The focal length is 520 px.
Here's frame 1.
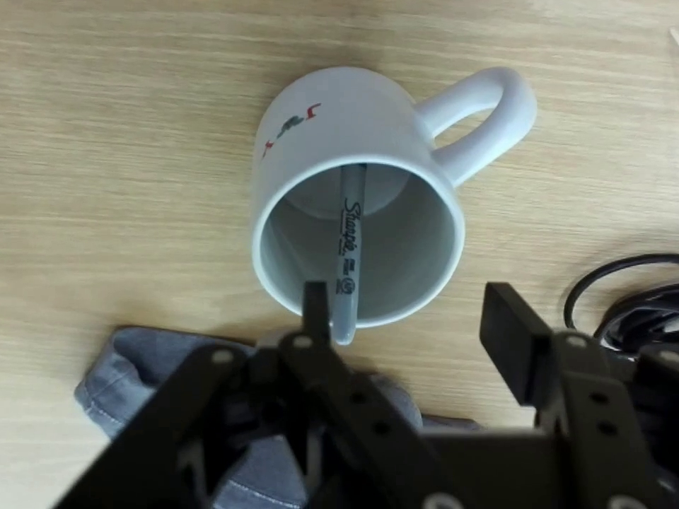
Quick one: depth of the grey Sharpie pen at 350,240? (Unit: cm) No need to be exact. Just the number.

25

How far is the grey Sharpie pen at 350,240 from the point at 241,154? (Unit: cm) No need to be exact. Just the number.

9

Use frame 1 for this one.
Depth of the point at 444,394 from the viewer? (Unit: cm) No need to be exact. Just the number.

43

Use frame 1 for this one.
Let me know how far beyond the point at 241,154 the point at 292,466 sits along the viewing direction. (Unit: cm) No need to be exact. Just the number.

11

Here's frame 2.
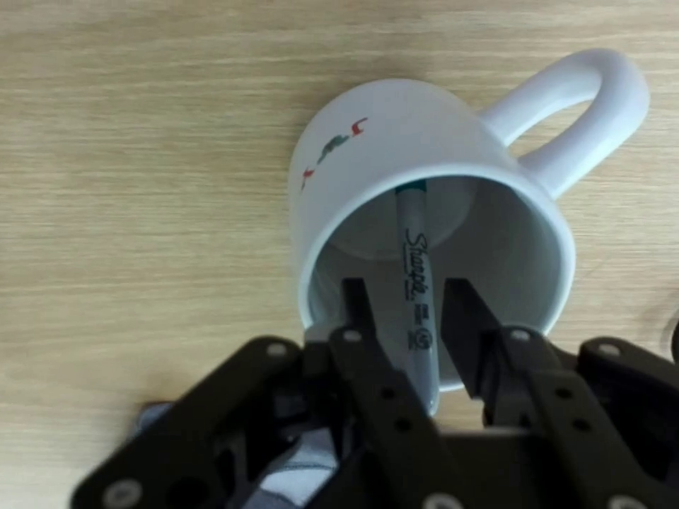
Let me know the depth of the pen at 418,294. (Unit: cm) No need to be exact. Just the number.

20

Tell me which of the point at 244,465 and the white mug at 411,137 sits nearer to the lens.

point at 244,465

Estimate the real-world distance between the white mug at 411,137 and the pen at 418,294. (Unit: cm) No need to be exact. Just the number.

6

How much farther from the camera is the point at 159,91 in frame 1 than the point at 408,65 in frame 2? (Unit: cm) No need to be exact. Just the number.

4

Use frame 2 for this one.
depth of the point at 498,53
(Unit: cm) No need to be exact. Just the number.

24

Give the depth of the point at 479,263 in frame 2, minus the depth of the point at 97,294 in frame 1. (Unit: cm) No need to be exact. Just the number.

-10

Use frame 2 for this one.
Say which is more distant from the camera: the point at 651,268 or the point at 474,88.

point at 651,268

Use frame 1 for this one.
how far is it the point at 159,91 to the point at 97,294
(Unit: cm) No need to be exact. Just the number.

15

